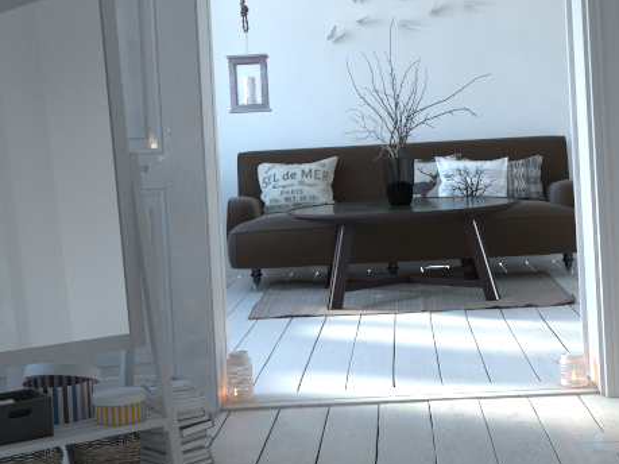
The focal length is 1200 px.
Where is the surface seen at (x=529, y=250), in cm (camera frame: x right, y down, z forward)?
(129, 11, 698)

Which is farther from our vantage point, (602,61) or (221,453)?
(602,61)

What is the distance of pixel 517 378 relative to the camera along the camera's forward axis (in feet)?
14.3

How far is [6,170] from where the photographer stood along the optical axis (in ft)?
10.5

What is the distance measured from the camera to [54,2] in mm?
3285

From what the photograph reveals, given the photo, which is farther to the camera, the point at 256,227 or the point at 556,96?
the point at 556,96

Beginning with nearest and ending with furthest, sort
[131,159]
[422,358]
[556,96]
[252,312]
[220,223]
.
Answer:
[131,159] → [220,223] → [422,358] → [252,312] → [556,96]

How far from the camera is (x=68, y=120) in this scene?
129 inches

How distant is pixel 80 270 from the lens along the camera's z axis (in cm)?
328

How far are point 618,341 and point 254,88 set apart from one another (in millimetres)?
3216

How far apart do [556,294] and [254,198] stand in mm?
2147

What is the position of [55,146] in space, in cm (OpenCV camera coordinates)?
(-69, -23, 327)

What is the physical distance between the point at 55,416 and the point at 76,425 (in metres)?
0.07

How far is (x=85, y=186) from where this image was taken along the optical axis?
3.30m

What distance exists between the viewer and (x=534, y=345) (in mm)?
4961

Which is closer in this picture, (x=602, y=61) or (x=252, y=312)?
(x=602, y=61)

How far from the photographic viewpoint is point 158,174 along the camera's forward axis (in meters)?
3.95

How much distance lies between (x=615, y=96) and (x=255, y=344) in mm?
2169

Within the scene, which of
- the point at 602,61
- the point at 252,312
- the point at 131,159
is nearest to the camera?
the point at 131,159

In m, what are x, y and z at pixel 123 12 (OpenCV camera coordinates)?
(-0.61, -0.72, 3.90)

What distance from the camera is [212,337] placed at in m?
4.09

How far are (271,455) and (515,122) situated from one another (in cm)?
481

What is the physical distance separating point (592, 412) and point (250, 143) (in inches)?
181
